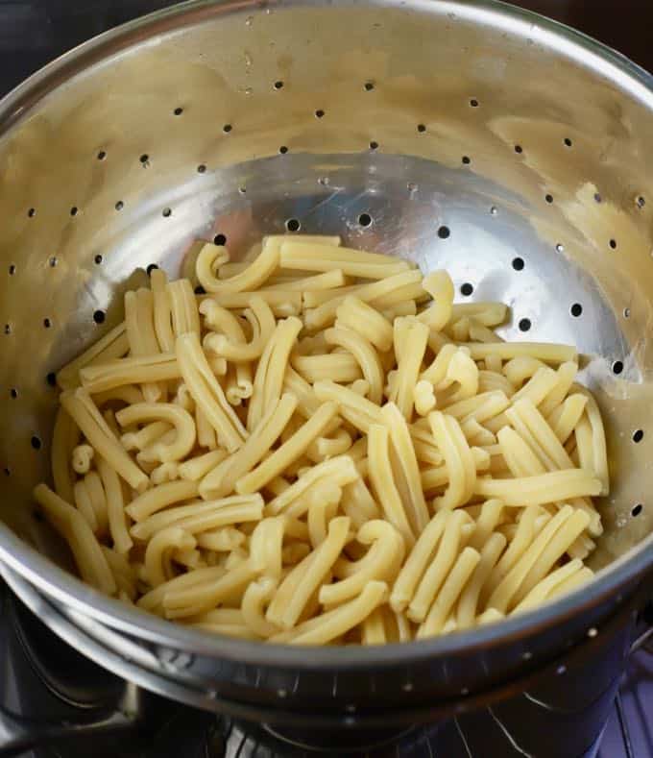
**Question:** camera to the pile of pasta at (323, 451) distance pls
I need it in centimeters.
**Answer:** I'd estimate 53.3 cm.

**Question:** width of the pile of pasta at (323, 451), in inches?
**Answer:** 7.7 in, roughly.

